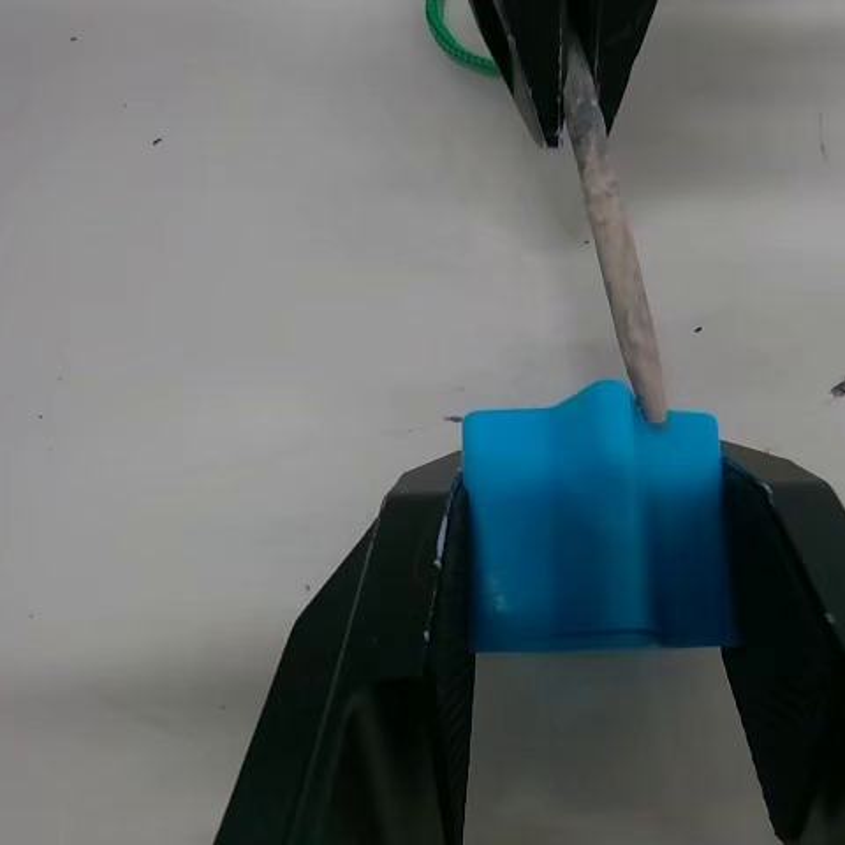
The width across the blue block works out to 29 millimetres.
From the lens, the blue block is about 76 millimetres away.
